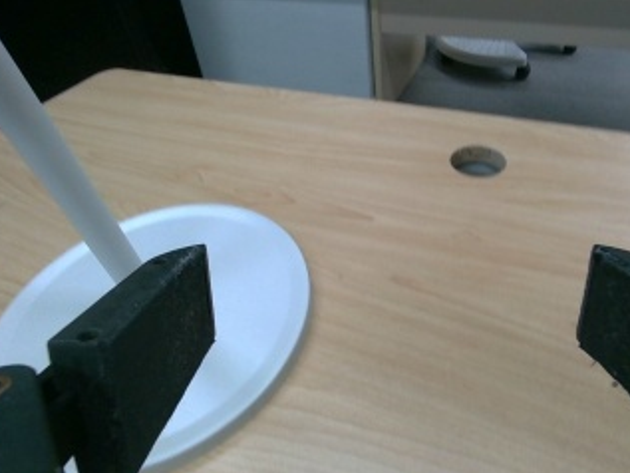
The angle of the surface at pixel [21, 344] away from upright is 87 degrees.
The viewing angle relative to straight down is 47 degrees.
